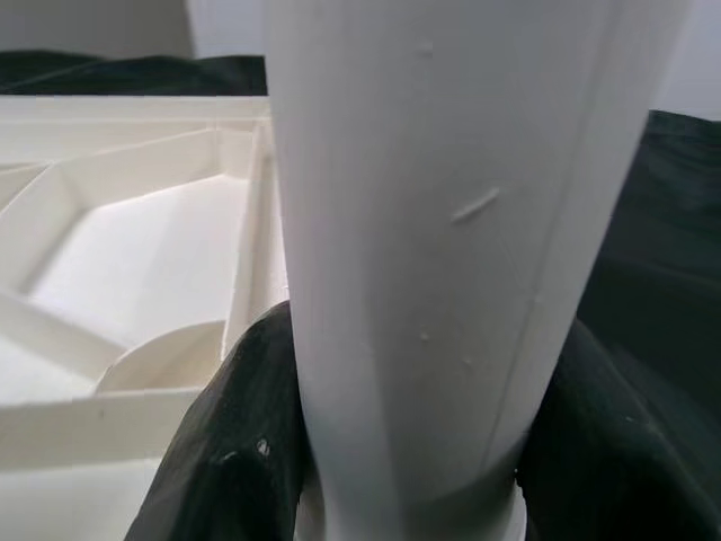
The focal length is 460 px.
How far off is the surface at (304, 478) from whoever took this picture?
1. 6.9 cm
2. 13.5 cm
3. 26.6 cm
1

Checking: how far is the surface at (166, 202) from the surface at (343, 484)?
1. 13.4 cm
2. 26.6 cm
2

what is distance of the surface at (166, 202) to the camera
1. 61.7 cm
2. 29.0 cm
2

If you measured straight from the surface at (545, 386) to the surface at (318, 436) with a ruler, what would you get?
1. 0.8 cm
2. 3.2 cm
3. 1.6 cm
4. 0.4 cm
2

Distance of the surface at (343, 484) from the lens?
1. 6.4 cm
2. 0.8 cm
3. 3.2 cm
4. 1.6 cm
1

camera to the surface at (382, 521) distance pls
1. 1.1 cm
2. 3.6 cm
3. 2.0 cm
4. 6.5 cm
4

